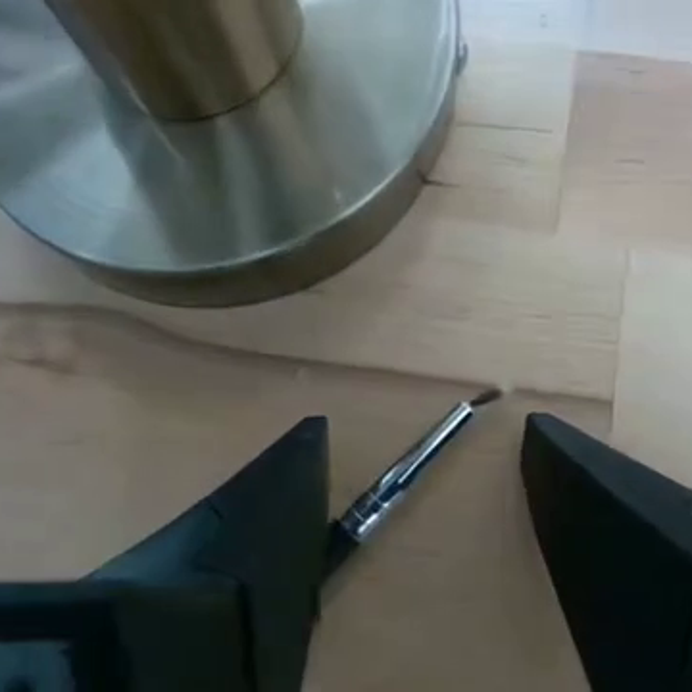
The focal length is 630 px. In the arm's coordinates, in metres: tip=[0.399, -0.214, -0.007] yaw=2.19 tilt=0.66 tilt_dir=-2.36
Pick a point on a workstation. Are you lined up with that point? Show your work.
Workstation: pixel (687, 250)
Where the gripper would land, going straight down: (440, 449)
Error right in the image ≈ 0.048 m
Error up in the image ≈ 0.038 m
Image right, in the arm's axes = (cos(yaw), sin(yaw)) = (cos(2.19), sin(2.19)) = (-0.580, 0.814)
Image up, in the arm's axes = (-sin(yaw), cos(yaw)) = (-0.814, -0.580)
Move = error right × image right + error up × image up = 0.048 × (-0.580, 0.814) + 0.038 × (-0.814, -0.580) = (-0.059, 0.017) m
Goal = tip + move = (0.399, -0.214) + (-0.059, 0.017) = (0.340, -0.197) m
Length of the move = √((-0.059)² + 0.017²) = 0.061 m
Lined up (within 0.02 m)? 0.061 ≥ 0.02, so no
